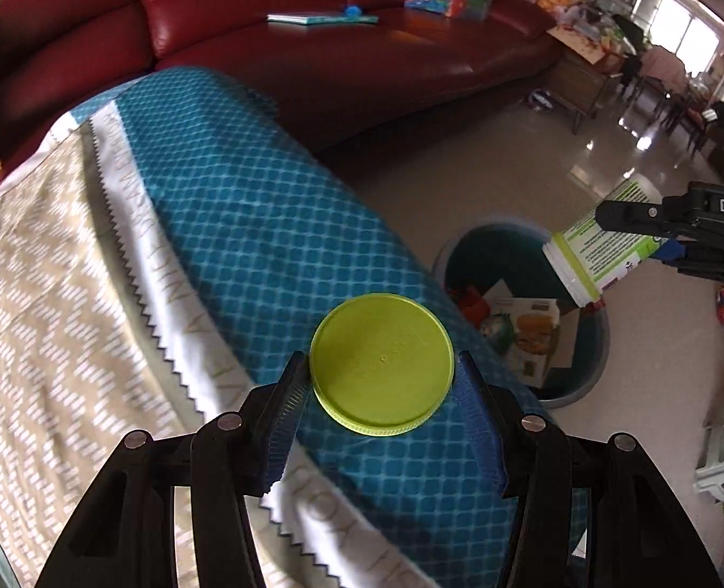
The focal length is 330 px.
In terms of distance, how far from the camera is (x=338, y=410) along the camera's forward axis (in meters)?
0.110

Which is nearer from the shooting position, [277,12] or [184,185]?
[184,185]

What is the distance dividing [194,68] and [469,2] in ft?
4.194

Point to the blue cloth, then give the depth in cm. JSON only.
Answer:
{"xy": [260, 230], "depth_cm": 23.6}

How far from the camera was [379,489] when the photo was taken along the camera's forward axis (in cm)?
16.6

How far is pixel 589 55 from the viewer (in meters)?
0.970

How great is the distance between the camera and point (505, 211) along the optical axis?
101.3 centimetres

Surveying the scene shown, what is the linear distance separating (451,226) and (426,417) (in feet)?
2.955

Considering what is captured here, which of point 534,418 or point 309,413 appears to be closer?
point 534,418

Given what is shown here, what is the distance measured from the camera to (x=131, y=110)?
288 millimetres

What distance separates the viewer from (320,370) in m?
0.117

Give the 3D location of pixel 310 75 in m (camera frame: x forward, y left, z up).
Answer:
(0.539, 0.107, 0.424)

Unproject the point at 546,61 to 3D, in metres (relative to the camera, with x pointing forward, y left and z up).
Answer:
(1.085, -0.861, 1.090)

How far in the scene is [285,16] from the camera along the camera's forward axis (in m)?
0.684

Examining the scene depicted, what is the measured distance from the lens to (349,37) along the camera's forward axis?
0.644 meters

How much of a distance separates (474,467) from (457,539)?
5.0cm

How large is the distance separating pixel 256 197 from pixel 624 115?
10.858ft

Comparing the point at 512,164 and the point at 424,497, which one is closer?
the point at 424,497

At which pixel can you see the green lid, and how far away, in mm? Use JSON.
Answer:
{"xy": [382, 363], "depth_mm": 120}
